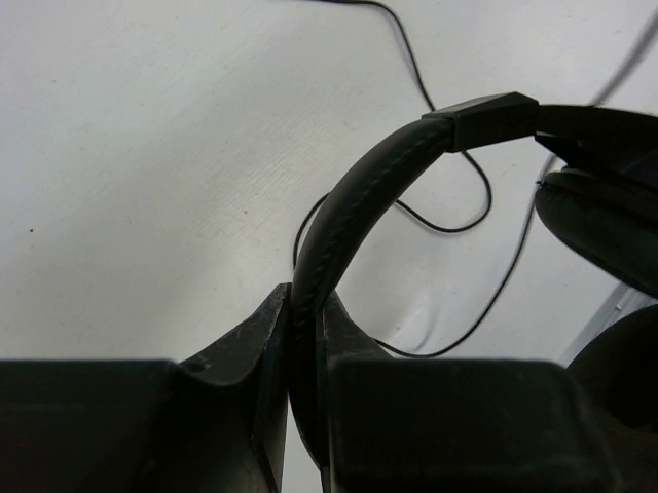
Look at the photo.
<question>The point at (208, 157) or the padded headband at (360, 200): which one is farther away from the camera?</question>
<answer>the point at (208, 157)</answer>
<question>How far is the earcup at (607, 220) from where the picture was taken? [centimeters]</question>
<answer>11.5 cm</answer>
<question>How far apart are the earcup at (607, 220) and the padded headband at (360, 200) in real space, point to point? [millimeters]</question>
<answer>72 mm</answer>
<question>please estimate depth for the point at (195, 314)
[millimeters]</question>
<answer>313 mm</answer>
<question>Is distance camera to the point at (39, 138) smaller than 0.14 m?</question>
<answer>no</answer>
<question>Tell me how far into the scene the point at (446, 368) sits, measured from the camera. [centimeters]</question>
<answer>3.4 cm</answer>
